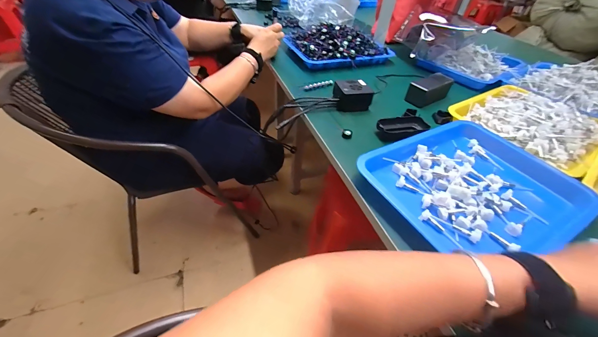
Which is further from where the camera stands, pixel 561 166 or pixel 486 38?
pixel 486 38

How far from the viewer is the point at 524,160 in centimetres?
47.4

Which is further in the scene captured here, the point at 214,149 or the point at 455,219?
the point at 214,149

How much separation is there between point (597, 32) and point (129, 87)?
227.6cm

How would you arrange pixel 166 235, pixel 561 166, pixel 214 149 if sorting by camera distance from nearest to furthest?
pixel 561 166, pixel 214 149, pixel 166 235

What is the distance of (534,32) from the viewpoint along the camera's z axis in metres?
1.605

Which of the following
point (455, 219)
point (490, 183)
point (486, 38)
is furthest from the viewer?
point (486, 38)

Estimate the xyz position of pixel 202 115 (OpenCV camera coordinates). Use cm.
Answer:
(-25.9, -14.0, 67.3)

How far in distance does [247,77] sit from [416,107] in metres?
0.464

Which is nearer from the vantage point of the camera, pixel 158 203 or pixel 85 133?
pixel 85 133

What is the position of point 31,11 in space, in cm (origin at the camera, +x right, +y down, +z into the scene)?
(-53.5, -31.4, 50.2)

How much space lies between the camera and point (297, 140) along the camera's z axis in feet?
3.846

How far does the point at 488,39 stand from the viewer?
71.48 inches

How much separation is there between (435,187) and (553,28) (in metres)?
1.887

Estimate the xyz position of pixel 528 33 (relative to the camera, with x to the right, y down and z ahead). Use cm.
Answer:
(150.4, -88.0, 164.3)

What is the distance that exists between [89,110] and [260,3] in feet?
3.359

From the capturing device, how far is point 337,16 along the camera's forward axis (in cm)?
112.3

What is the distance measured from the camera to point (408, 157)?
0.472m

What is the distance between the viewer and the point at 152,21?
0.688 m

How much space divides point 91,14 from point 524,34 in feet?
7.590

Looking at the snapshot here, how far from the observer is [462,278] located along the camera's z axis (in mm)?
208

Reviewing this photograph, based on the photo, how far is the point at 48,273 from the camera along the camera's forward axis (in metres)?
1.166

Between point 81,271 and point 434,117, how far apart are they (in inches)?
62.44
